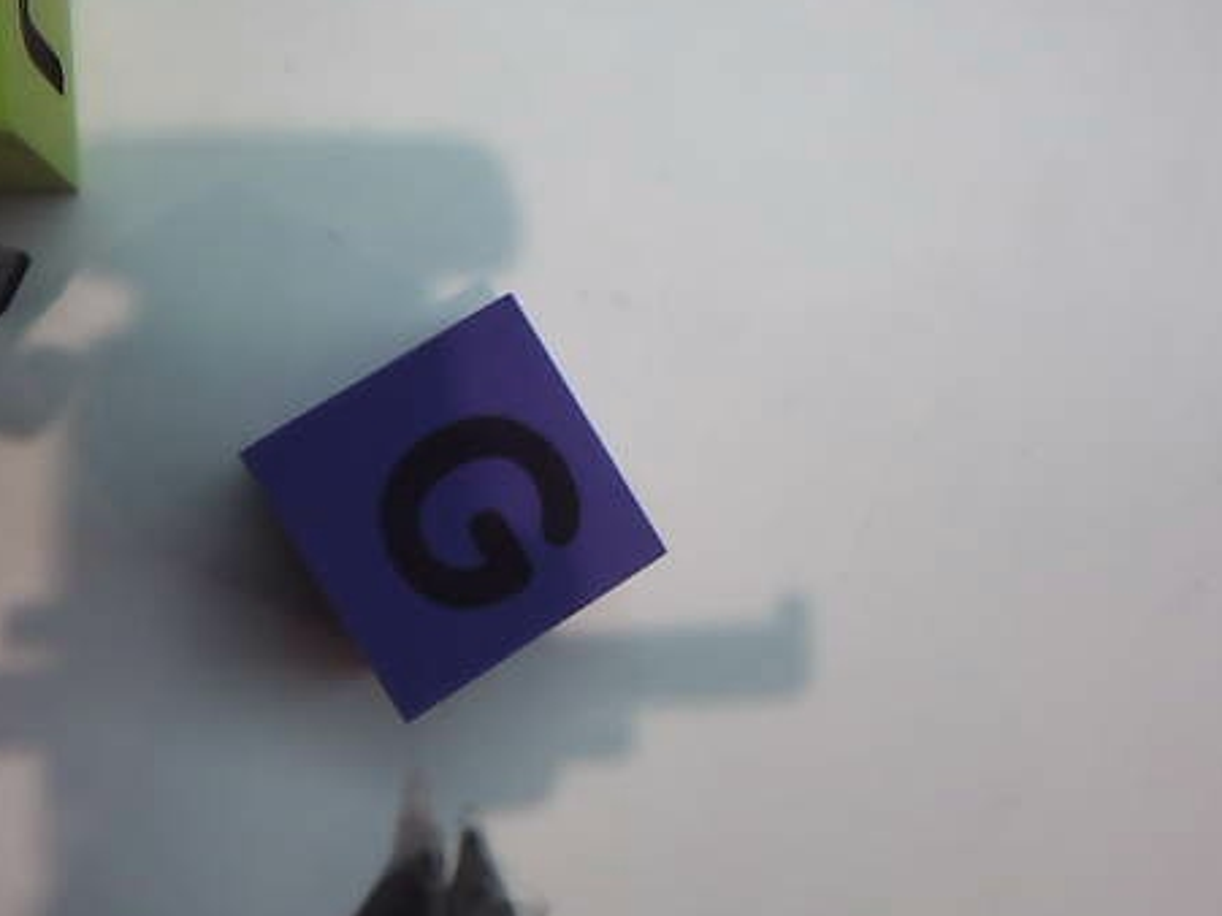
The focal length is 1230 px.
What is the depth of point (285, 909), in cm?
23.8
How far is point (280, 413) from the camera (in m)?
0.241
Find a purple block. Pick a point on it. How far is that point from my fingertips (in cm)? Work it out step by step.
Where the fingertips would meet: at (445, 852), depth ~ 9.6 cm
Purple block: at (451, 497), depth ~ 19.7 cm
Ahead = object depth - fingertip depth = 19.7 - 9.6 = 10.1 cm
Right of the fingertips ~ -0.9 cm
Down from the fingertips ~ -1.7 cm
Total distance = sqrt(ahead**2 + right**2 + down**2) = sqrt(10.1**2 + (-0.9)**2 + (-1.7)**2) = 10.3 cm
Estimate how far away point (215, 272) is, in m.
0.240
